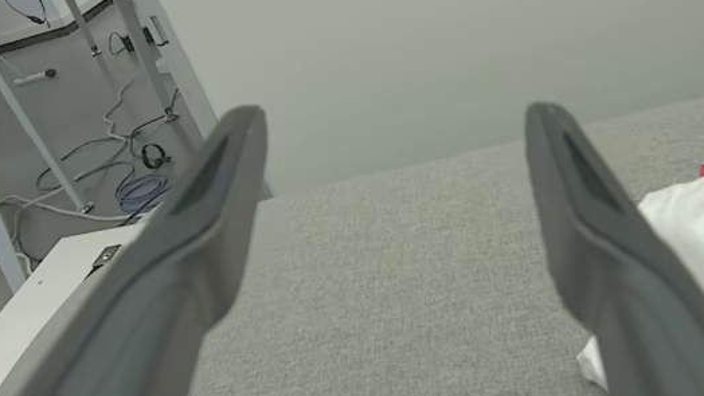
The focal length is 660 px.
what's the gap in depth from point (x=677, y=195) to point (x=156, y=176)
Reply in plain English.
Roughly 3.8 ft.
what is distance of point (x=78, y=151) to the camera
Reply in plain English.
The depth is 5.8 ft.
Calculate the distance from point (x=259, y=287) to point (x=156, y=176). Reply in plain English.
Best guess: 3.7 ft.
